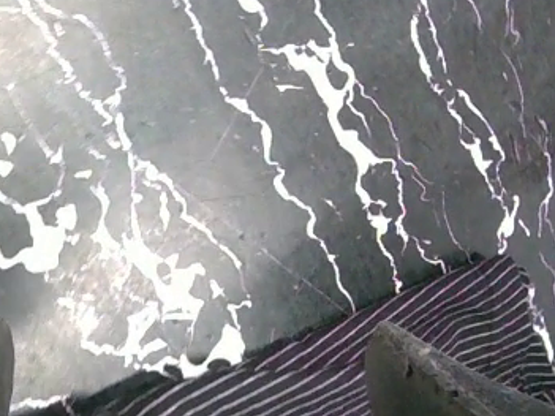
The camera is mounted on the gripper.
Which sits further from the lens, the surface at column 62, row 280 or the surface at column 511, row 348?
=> the surface at column 511, row 348
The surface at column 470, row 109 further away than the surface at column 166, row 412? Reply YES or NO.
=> YES
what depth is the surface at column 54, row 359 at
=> 22.2 cm
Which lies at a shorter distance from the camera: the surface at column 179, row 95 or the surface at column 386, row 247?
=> the surface at column 179, row 95
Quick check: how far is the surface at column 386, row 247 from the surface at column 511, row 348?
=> 9.5 cm
